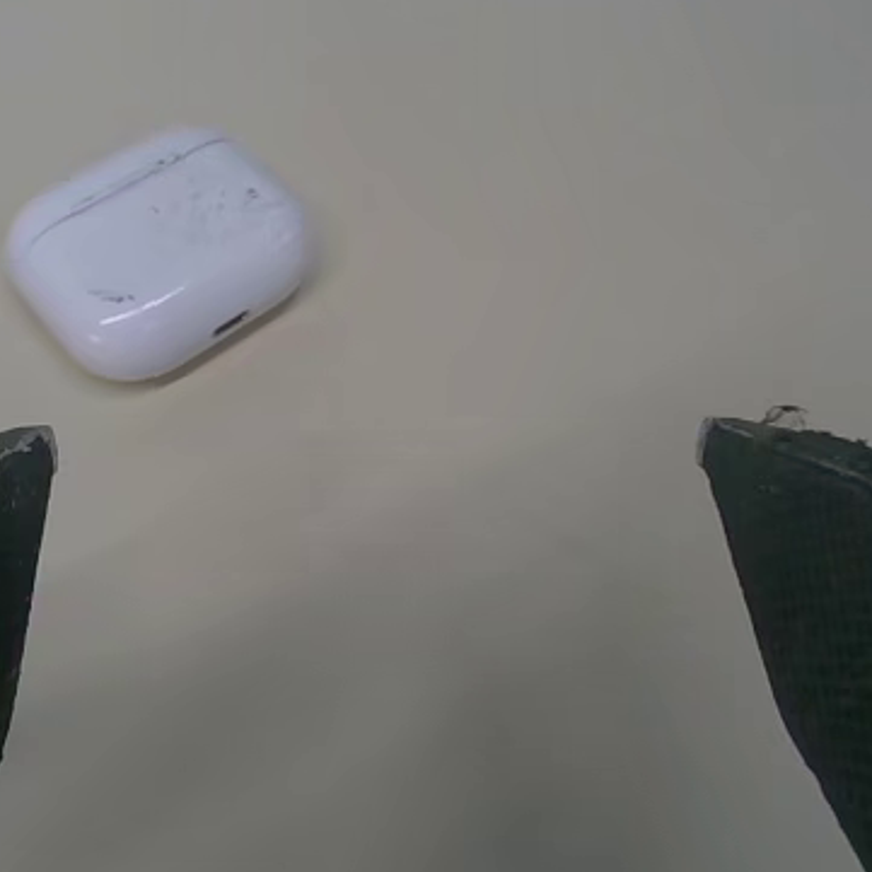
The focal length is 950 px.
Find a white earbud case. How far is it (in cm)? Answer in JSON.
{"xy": [172, 245], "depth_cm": 16.1}
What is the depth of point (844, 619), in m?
0.075
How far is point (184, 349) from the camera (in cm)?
15.8
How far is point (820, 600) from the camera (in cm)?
7.8
